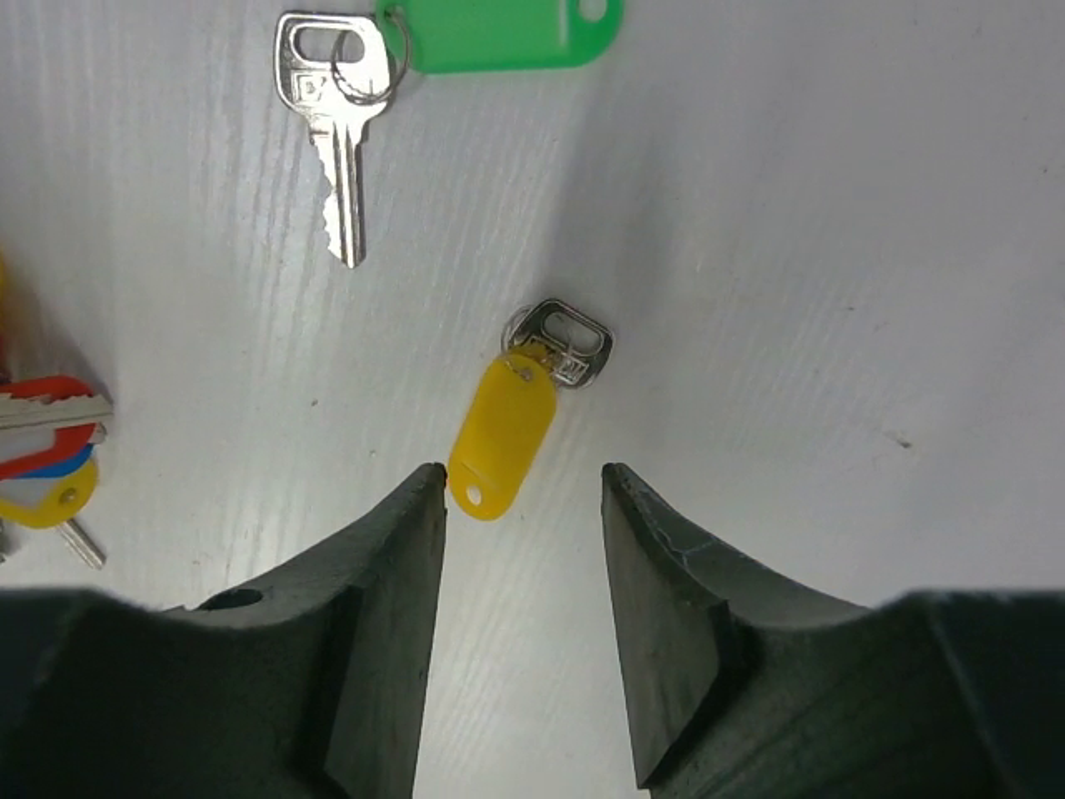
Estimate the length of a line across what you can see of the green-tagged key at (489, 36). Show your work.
True size ≈ 4.6 cm
Opposite edges: (386, 36), (614, 36)
Apparent size = 614 − 386 = 228 px
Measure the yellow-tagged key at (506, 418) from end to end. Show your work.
True size ≈ 5.9 cm
Opposite edges: (454, 498), (578, 311)
Apparent size = √((578 − 454)² + (498 − 311)²) = 224 px
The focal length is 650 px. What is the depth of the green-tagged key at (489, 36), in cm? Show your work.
Distance = focal length × true size / apparent size = 650 × 4.6 / 228 = 13.1 cm
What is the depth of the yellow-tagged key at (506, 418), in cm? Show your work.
Distance = focal length × true size / apparent size = 650 × 5.9 / 224 = 17.1 cm
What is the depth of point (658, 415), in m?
0.172
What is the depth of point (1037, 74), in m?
0.134
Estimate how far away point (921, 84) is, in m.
0.135
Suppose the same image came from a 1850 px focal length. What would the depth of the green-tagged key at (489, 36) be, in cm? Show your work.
Distance = focal length × true size / apparent size = 1850 × 4.6 / 228 = 37.3 cm
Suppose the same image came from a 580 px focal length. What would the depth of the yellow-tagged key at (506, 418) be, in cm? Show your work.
Distance = focal length × true size / apparent size = 580 × 5.9 / 224 = 15.3 cm
